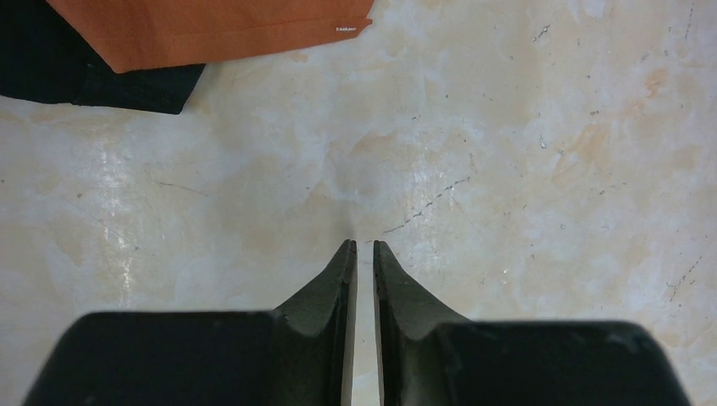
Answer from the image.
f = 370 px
Tell me which of the spot at 121,54 and the spot at 359,238 is more distant from the lens. Answer: spot at 359,238
Measure the straight-line distance from the spot at 121,54 to the spot at 421,316. [millimetres] No need to be exact. Leave out the unit. Answer: 121
the depth at the spot at 139,123, in millimetres? No need to be exact. Leave out the unit. Answer: 141
What's the range from the camera to the spot at 87,132, in millimetres? No need to be exact. Leave out the unit. Answer: 138
From where this photo was taken, how far away is the spot at 167,180, in millimetres? No need to be exact. Leave out the unit. Answer: 147
If I'm looking through this camera, how far away is the spot at 421,316, in millimetres? No need to be exact. Leave out the unit. Answer: 75
Please verify whether the lens is less than 130 millimetres from the spot at 630,317. (Y/N) Answer: N.
The spot at 167,180 to the spot at 87,132, how far, in millimetres? No need to be exact. Leave out the unit. Answer: 33
